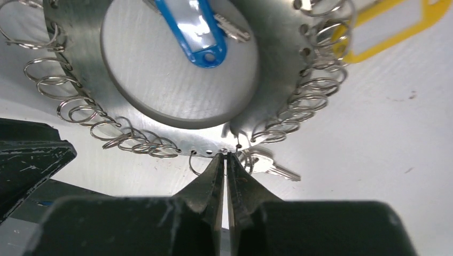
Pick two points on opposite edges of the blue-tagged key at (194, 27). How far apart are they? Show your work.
Real size ≈ 2.1 cm
Edge pixels: (176, 39), (214, 16)
Size in pixels = √((214 - 176)² + (39 - 16)²) = 44 px
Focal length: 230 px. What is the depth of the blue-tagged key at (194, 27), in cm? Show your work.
Depth = focal length × real size / size in pixels = 230 × 2.1 / 44 = 11.0 cm
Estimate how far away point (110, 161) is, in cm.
19.1
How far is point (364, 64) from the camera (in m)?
0.12
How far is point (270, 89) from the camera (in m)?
0.13
